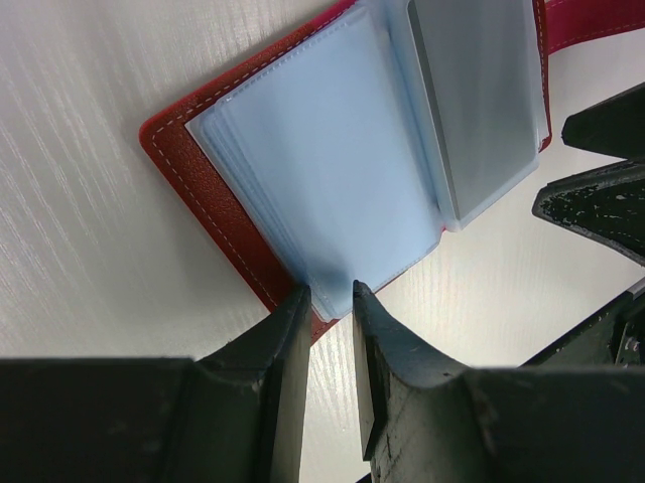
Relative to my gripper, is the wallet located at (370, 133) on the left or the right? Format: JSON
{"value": "right"}
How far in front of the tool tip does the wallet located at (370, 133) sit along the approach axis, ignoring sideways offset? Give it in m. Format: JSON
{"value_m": 0.033}
